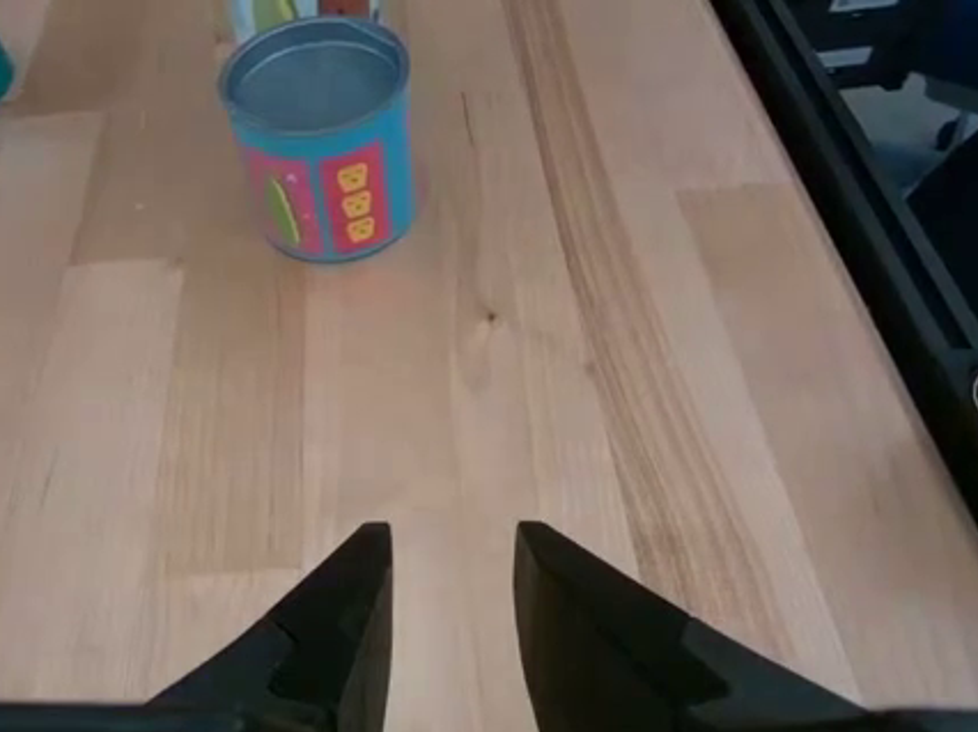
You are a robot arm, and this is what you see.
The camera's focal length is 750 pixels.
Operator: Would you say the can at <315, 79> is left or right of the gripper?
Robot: left
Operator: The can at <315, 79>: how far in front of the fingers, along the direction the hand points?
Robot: roughly 178 mm
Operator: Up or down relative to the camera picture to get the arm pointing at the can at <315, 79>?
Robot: up
